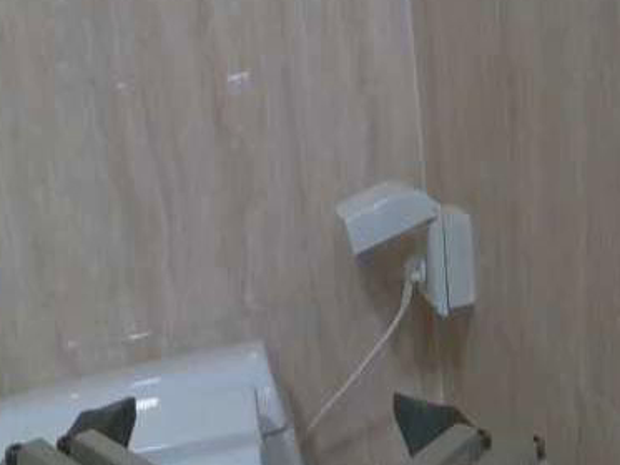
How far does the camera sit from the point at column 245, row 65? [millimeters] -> 766
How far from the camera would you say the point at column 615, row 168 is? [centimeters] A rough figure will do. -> 45
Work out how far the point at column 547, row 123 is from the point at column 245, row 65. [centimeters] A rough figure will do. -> 41
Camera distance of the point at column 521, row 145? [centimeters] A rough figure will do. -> 57
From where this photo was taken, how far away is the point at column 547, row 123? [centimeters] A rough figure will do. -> 52
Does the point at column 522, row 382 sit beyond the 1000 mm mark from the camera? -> No
